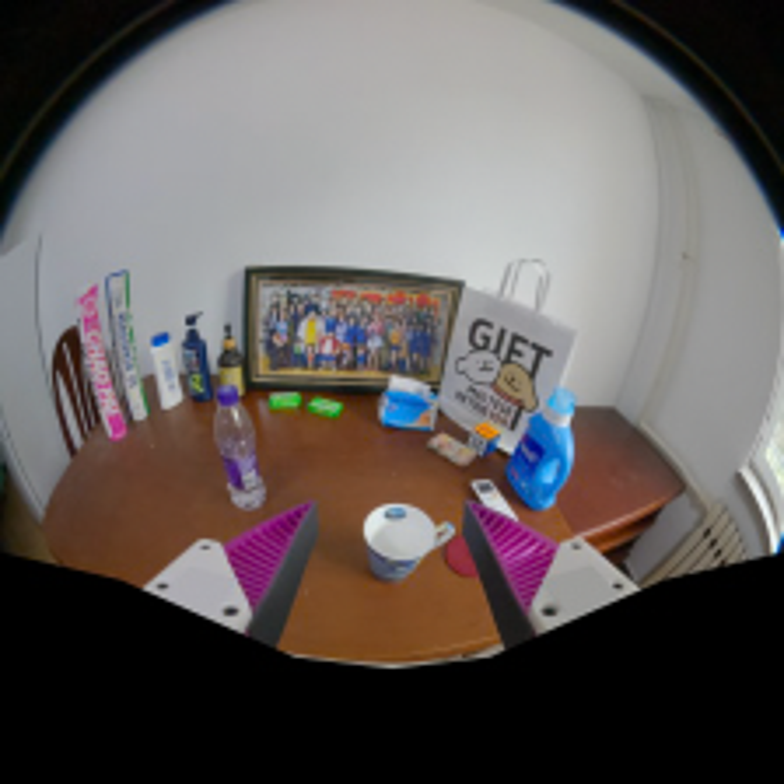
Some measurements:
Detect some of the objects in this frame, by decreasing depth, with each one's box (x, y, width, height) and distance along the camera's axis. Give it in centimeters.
1. framed group photo: [245, 266, 221, 126]; 79.4 cm
2. blue tissue pack: [378, 388, 60, 42]; 76.0 cm
3. green small box: [308, 399, 35, 17]; 75.9 cm
4. green small box: [270, 392, 31, 18]; 75.7 cm
5. white gift bag: [438, 259, 140, 193]; 66.0 cm
6. white shampoo bottle: [150, 332, 32, 78]; 65.6 cm
7. dark blue pump bottle: [182, 312, 32, 90]; 65.2 cm
8. white remote control: [472, 480, 46, 38]; 57.8 cm
9. blue detergent bottle: [508, 388, 66, 123]; 53.4 cm
10. red coaster: [444, 536, 36, 42]; 45.0 cm
11. purple plastic bottle: [214, 385, 52, 126]; 40.3 cm
12. white mug: [364, 504, 91, 77]; 39.3 cm

